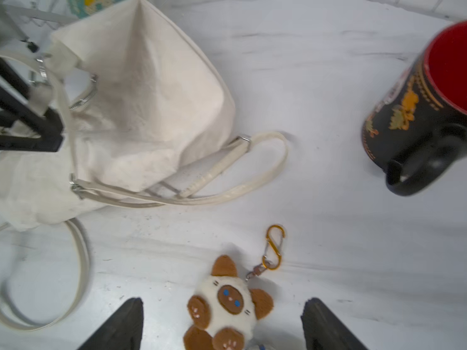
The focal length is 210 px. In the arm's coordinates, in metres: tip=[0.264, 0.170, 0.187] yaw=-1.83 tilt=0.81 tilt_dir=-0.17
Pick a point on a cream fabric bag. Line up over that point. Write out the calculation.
Cream fabric bag: at (151, 119)
Going straight down, the gripper lands at: (236, 285)
Offset right in the image: about -0.103 m
Offset up in the image: about 0.179 m
Image right, in the arm's axes = (cos(yaw), sin(yaw)) = (cos(-1.83), sin(-1.83)) = (-0.256, -0.967)
Image up, in the arm's axes = (-sin(yaw), cos(yaw)) = (0.967, -0.256)
Move = offset right * image right + offset up * image up = -0.103 * (-0.256, -0.967) + 0.179 * (0.967, -0.256) = (0.199, 0.054) m
New position = tip + move = (0.264, 0.170) + (0.199, 0.054) = (0.463, 0.224) m
Length of the move = sqrt(0.199^2 + 0.054^2) = 0.206 m
Lined up before moving (within 0.02 m)? 0.206 >= 0.02, so no
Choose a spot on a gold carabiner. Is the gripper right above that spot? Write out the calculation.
Gold carabiner: at (266, 263)
Going straight down, the gripper lands at: (236, 285)
Offset right in the image: about 0.036 m
Offset up in the image: about 0.022 m
Image right, in the arm's axes = (cos(yaw), sin(yaw)) = (cos(-1.83), sin(-1.83)) = (-0.256, -0.967)
Image up, in the arm's axes = (-sin(yaw), cos(yaw)) = (0.967, -0.256)
Move = offset right * image right + offset up * image up = 0.036 * (-0.256, -0.967) + 0.022 * (0.967, -0.256) = (0.012, -0.040) m
New position = tip + move = (0.264, 0.170) + (0.012, -0.040) = (0.276, 0.130) m
Length of the move = sqrt(0.012^2 + (-0.040)^2) = 0.042 m
Lined up (within 0.02 m)? 0.042 >= 0.02, so no
